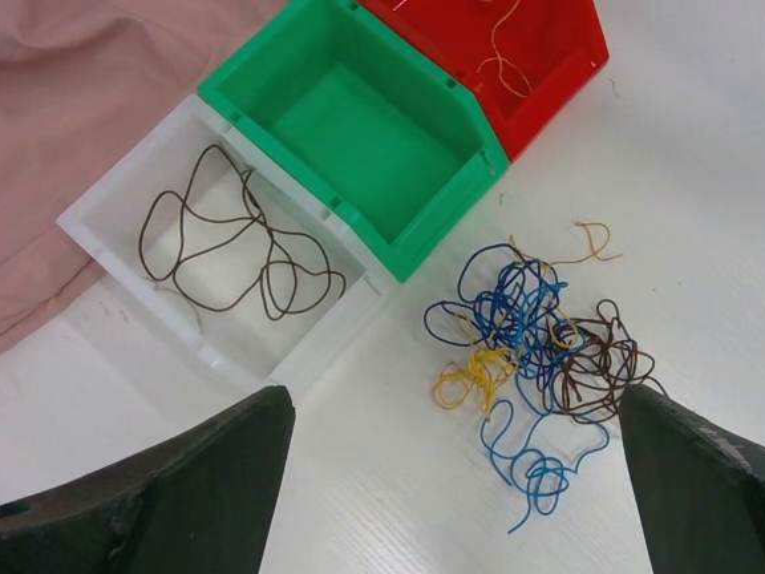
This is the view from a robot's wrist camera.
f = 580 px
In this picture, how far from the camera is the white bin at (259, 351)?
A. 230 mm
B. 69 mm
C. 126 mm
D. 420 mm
D. 420 mm
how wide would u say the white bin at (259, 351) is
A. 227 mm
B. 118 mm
B. 118 mm
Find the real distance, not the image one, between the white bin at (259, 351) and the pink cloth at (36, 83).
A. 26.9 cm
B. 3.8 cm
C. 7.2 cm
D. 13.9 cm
A. 26.9 cm
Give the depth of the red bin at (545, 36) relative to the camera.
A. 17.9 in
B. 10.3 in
A. 17.9 in
